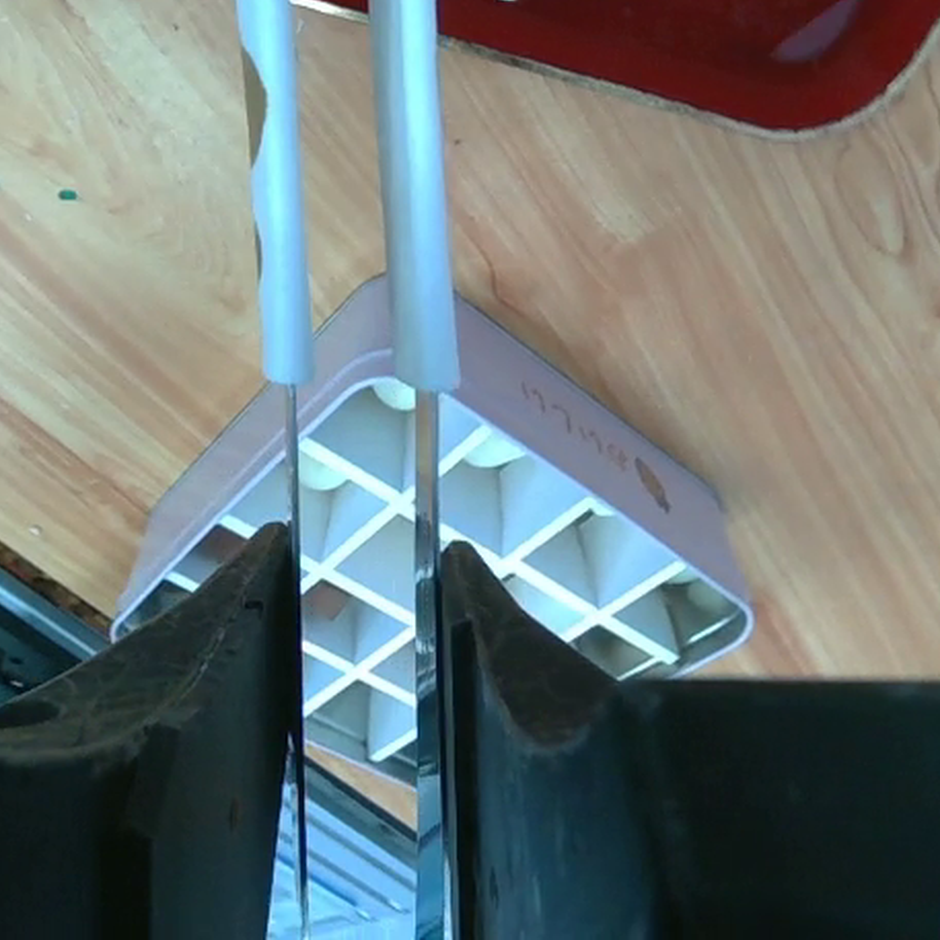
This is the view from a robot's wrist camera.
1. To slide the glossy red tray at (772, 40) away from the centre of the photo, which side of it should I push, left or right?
Left.
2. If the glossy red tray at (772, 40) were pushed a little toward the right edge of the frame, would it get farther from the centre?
Yes.
